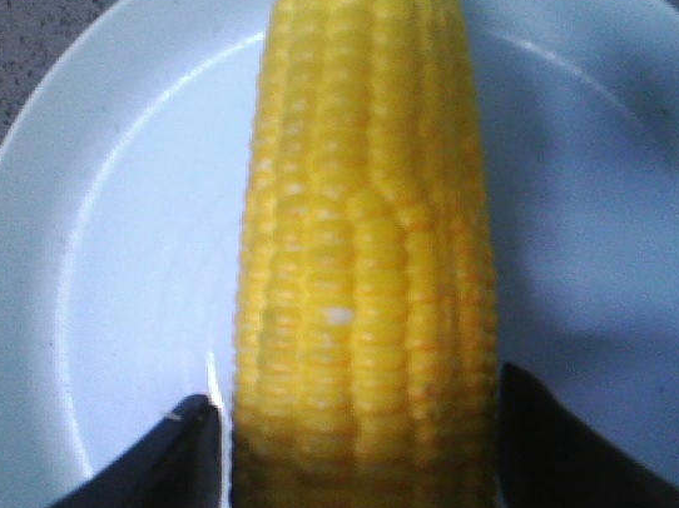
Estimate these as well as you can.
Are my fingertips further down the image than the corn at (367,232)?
Yes.
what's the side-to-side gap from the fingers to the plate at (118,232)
6.2cm to the left or so.
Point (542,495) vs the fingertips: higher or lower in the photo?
Point (542,495) is lower in the photo.
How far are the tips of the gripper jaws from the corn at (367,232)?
My estimate: 4.6cm.
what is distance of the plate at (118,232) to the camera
Depth: 15.7cm.
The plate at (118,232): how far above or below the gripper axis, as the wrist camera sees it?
That's 2.4cm up, gripper frame.
